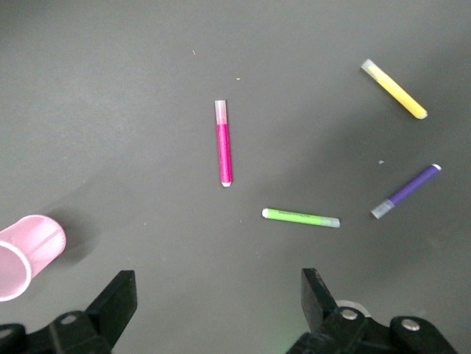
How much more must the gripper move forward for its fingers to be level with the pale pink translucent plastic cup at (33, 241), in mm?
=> 234 millimeters.
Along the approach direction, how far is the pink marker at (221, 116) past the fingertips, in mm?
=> 282 millimeters.
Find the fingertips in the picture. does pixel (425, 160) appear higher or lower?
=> Higher.
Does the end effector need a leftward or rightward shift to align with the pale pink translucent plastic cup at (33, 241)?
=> Left.
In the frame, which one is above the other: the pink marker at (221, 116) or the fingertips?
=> The pink marker at (221, 116).
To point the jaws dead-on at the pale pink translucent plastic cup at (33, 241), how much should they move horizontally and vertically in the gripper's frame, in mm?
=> 281 millimeters to the left / 46 millimeters down.
